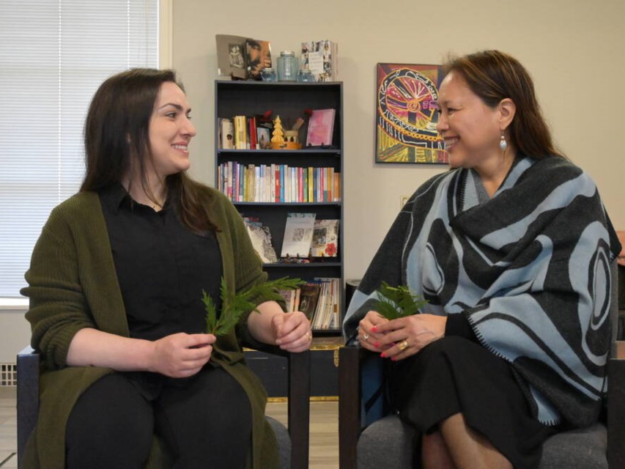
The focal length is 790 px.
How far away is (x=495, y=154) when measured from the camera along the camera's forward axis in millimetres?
2137

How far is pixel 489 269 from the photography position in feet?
6.43

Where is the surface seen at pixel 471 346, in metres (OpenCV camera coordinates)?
(0.36, 0.26, 1.79)

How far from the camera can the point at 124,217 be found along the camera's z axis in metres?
1.92

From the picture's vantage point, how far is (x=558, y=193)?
1.97m

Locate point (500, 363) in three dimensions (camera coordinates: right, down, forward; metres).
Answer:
(0.43, 0.30, 1.81)

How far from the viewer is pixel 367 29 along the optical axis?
5132mm

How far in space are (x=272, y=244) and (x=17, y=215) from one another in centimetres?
163

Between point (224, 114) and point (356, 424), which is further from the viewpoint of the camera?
point (224, 114)

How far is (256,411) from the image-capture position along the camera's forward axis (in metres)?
1.74

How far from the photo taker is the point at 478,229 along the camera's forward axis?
6.64 feet

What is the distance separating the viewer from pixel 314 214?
16.3 feet

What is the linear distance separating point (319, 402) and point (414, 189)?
156cm

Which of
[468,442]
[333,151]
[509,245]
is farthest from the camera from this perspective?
[333,151]

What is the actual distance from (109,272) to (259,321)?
1.28 ft

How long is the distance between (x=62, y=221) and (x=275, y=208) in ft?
10.6

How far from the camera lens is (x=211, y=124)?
16.6 ft

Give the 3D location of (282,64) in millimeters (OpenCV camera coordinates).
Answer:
(-183, -1039, 4831)

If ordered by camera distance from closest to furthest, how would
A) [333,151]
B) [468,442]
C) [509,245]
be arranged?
[468,442]
[509,245]
[333,151]

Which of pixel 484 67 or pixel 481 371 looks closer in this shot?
pixel 481 371

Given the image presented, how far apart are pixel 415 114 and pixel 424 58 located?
0.37 meters

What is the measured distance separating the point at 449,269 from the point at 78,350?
931mm
